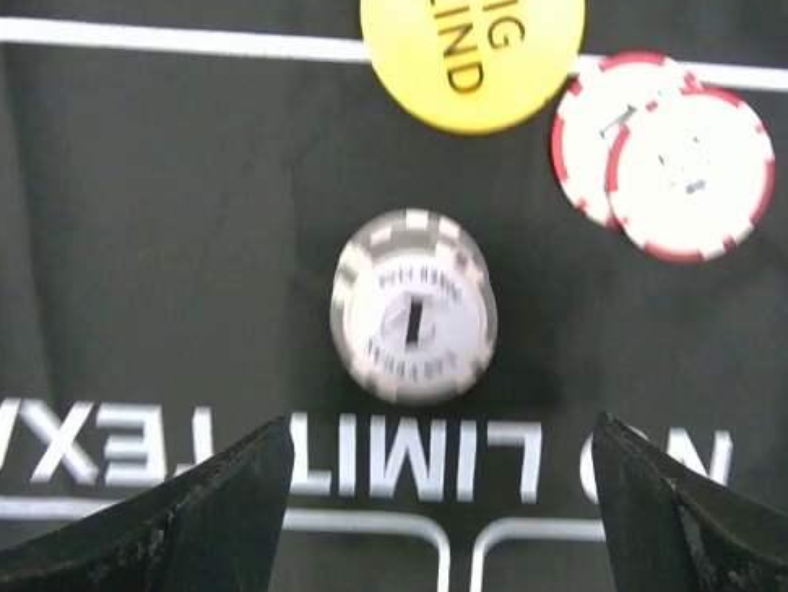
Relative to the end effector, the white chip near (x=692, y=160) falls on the right.
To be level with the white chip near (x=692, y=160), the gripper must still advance 5.1 centimeters.
